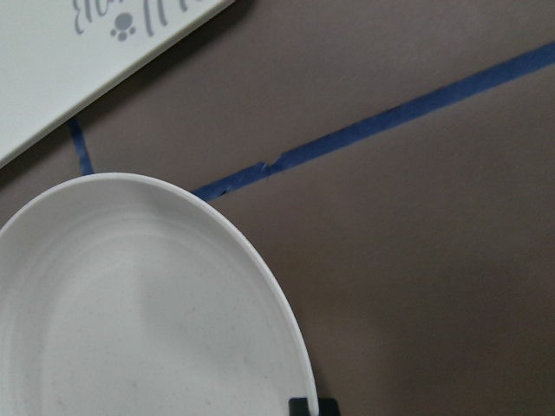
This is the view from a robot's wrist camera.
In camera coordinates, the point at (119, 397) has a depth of 22.0 centimeters.
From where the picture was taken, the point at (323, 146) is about 22.4 centimeters away.
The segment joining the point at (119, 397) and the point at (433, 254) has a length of 18.6 centimeters.
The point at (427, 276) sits 20.5 centimeters from the camera.
